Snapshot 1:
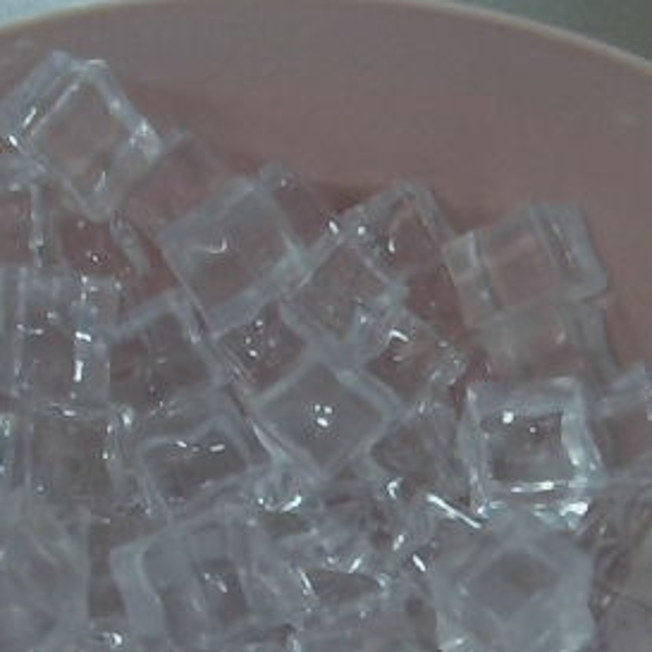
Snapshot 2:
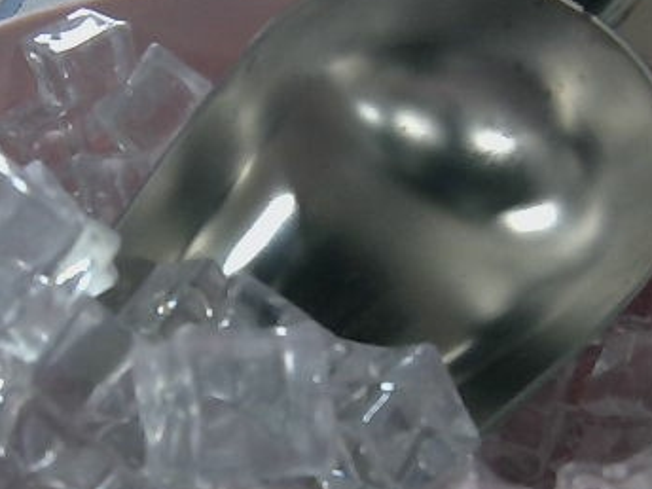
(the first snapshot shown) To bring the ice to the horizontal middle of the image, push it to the right.
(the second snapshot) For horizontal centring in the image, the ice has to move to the right.
